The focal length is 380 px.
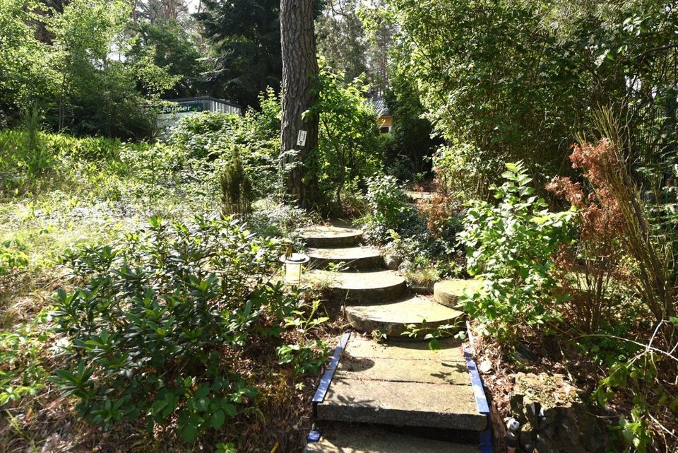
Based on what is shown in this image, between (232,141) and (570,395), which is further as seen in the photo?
(232,141)

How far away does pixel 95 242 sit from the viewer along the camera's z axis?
10.4ft

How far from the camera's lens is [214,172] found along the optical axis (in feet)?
19.5

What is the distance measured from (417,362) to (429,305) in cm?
81

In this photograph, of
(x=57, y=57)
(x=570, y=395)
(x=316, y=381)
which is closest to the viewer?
(x=570, y=395)

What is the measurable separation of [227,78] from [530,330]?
17083 mm

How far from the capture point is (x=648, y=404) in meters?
2.21

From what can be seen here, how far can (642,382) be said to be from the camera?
2334 mm

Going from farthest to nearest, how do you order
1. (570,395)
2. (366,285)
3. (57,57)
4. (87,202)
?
1. (57,57)
2. (87,202)
3. (366,285)
4. (570,395)

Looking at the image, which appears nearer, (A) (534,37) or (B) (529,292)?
(B) (529,292)

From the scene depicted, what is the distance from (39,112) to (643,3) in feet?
35.6

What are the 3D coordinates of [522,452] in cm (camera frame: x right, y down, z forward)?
(103, 126, 214)

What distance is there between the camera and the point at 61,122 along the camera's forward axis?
10359mm

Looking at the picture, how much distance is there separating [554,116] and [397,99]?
10.1m

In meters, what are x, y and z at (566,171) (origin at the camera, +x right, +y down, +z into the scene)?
(2.67, -0.65, 4.49)

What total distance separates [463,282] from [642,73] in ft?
7.86

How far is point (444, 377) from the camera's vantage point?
261cm

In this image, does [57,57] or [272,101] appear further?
[57,57]

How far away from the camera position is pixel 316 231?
511 centimetres

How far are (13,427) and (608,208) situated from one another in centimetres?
373

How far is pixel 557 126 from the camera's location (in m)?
4.17

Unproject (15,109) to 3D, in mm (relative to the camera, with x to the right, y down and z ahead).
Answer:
(-8721, -3164, 10344)

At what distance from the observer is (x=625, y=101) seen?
328 cm
